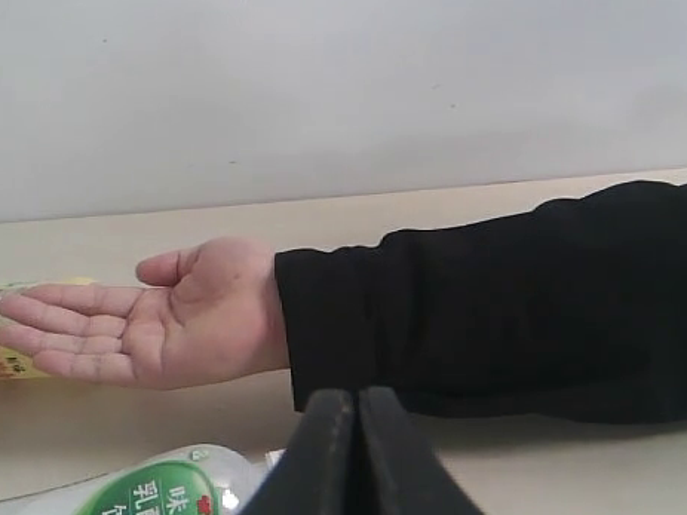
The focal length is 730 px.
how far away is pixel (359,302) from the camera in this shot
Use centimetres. 35.1 centimetres
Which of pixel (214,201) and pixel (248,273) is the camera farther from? pixel (214,201)
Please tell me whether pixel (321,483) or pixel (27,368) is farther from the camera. pixel (27,368)
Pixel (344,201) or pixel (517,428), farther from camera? pixel (344,201)
